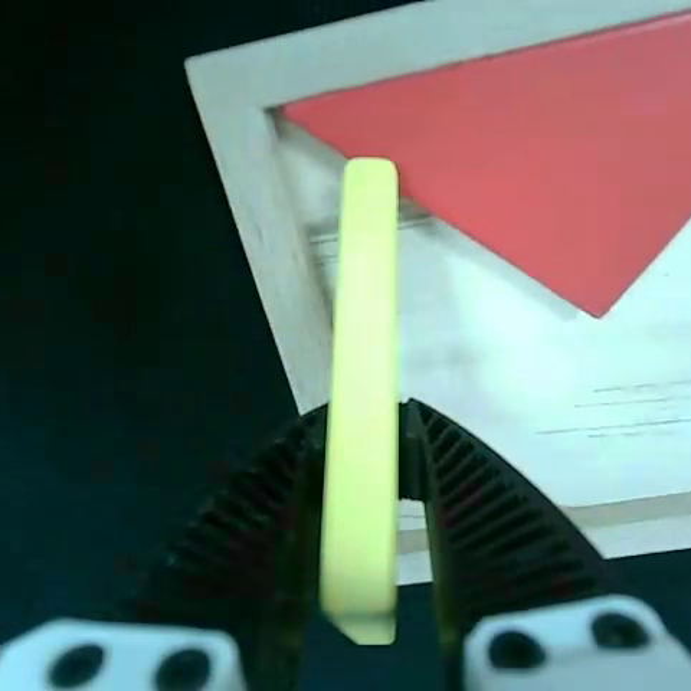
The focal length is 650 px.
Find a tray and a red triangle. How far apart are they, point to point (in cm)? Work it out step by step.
Tray: at (259, 202), depth ≈ 12.5 cm
Red triangle: at (586, 157), depth ≈ 12.0 cm
Difference in the image plane ≈ 6.1 cm
Depth difference = 12.5 − 12.0 = 0.5 cm
Total distance = √(difference in the image plane² + depth difference²) = √(6.1² + 0.5²) = 6.1 cm
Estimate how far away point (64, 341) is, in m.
0.14
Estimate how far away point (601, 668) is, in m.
0.07
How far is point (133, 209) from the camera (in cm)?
12.8
